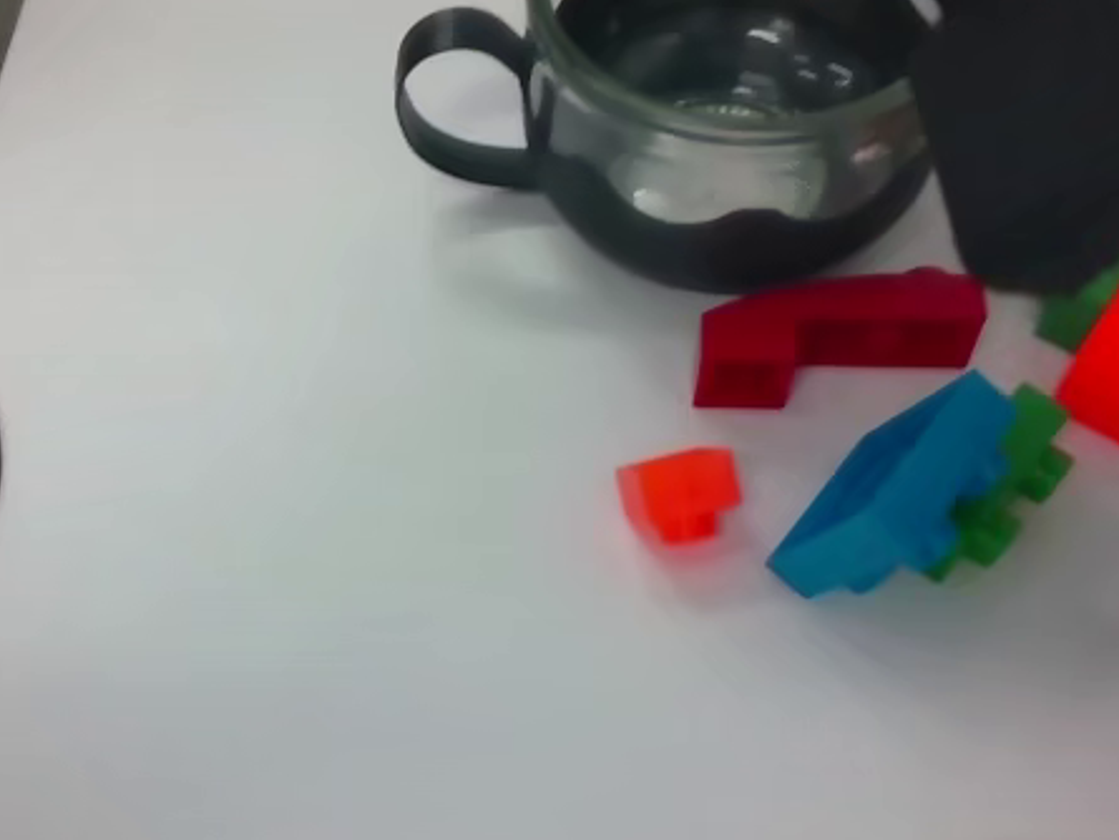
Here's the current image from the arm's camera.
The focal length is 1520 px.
The true width of the small orange block at [672, 496] is 2 centimeters.
The actual distance between the blue block at [881, 516] and the small orange block at [672, 496] is close to 3 centimeters.
For the blue block at [881, 516], the width is 4 centimeters.
The green block at [986, 521] lies at roughly 24 centimeters from the camera.
